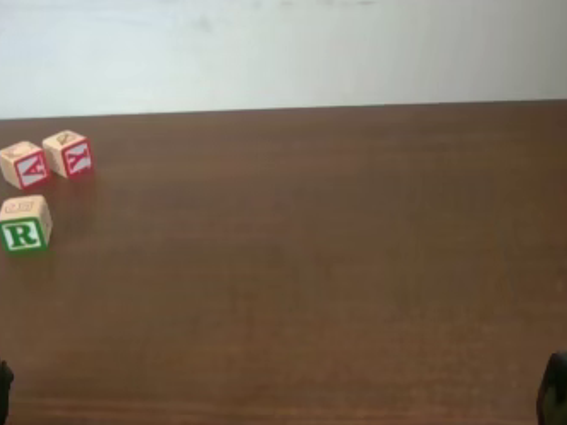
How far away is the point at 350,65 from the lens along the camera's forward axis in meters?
0.599

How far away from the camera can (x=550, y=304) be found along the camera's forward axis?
351 mm

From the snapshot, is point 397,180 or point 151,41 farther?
point 151,41

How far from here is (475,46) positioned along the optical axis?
0.590 m

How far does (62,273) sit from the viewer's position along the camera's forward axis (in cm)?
39.1

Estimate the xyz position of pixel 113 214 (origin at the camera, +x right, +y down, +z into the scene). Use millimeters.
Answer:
(-140, 1, 453)

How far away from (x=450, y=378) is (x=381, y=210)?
16.6 centimetres

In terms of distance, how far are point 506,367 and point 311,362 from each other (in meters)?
0.106

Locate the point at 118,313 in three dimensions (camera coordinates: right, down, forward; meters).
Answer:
(-0.105, 0.064, 0.356)

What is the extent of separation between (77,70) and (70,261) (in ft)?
0.925

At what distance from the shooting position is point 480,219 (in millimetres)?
432

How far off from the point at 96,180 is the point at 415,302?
30.4cm

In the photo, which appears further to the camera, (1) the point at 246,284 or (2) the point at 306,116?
(2) the point at 306,116

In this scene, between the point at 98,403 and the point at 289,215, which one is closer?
the point at 98,403

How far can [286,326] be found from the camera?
0.342 m

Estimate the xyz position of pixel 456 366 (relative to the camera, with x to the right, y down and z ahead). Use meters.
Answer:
(0.095, 0.084, 0.314)

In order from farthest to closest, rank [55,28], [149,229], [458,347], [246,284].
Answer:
1. [55,28]
2. [149,229]
3. [246,284]
4. [458,347]

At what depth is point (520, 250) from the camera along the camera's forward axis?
39.8 centimetres

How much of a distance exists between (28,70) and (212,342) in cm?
42.5

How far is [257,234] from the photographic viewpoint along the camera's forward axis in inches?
16.67

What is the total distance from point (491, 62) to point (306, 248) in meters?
0.343

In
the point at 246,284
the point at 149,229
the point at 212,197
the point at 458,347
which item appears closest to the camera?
the point at 458,347

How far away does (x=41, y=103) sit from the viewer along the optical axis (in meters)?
0.617
